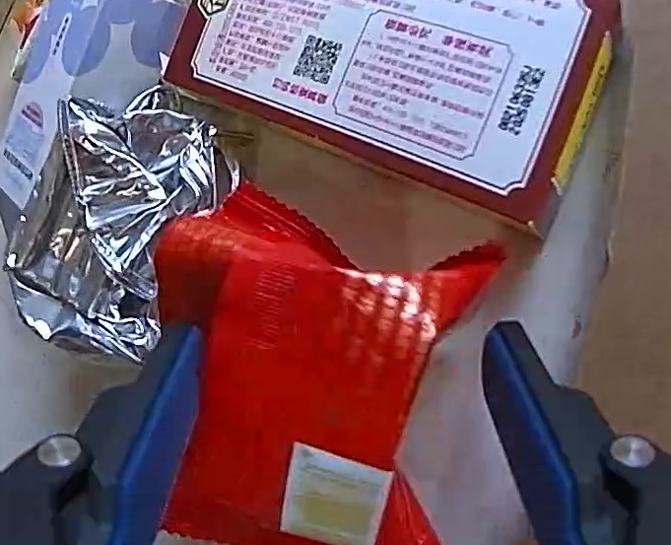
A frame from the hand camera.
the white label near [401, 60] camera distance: 135 mm
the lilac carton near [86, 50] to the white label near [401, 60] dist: 99 mm
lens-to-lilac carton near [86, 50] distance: 165 mm
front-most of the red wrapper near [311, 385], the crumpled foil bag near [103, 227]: The red wrapper
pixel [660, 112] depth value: 120 mm
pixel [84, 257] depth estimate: 153 mm
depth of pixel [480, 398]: 141 mm
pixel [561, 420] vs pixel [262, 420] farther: Pixel [262, 420]
